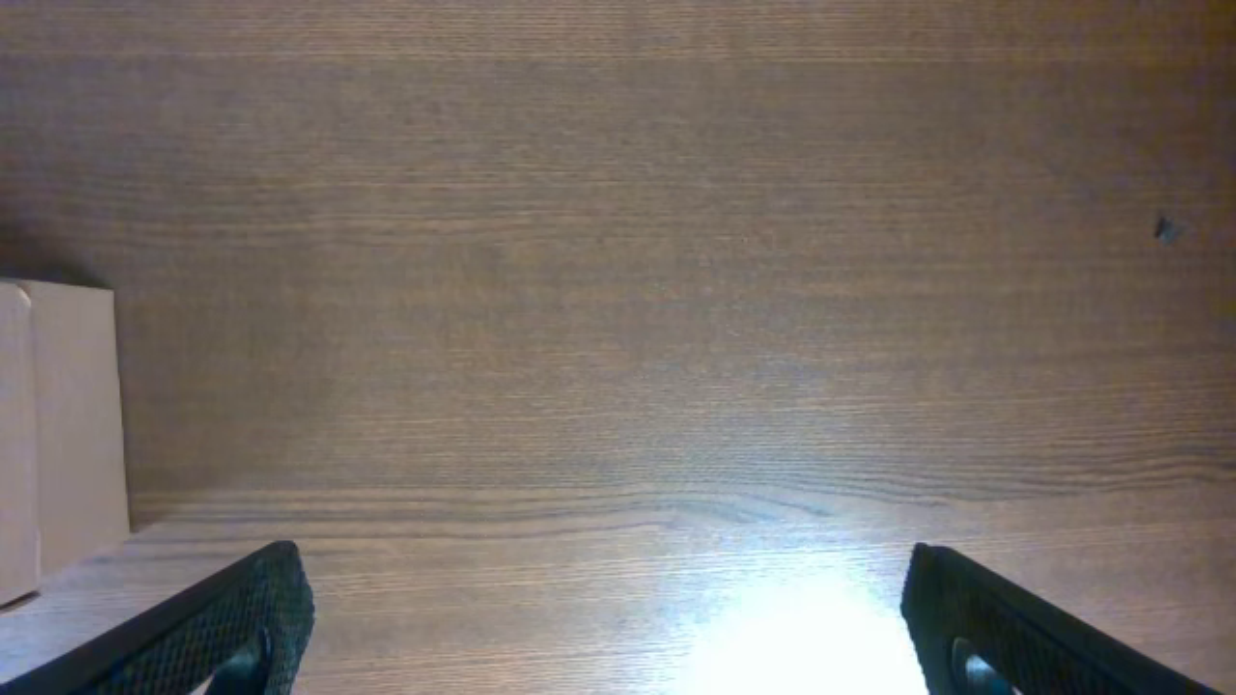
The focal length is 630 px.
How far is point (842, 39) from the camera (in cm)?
37.9
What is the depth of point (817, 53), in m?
0.377
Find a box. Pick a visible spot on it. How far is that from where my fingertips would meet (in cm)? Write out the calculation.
Where the fingertips would meet: at (611, 576), depth ≈ 9.5 cm
Box: at (62, 435), depth ≈ 29.0 cm
Forward = object depth − fingertip depth = 29.0 − 9.5 = 19.5 cm
Right of the fingertips ≈ -25.7 cm
Down from the fingertips ≈ 0.7 cm
Straight-line distance = √(forward² + right² + down²) = √(19.5² + (-25.7)² + 0.7²) = 32.3 cm
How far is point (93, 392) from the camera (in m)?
0.314
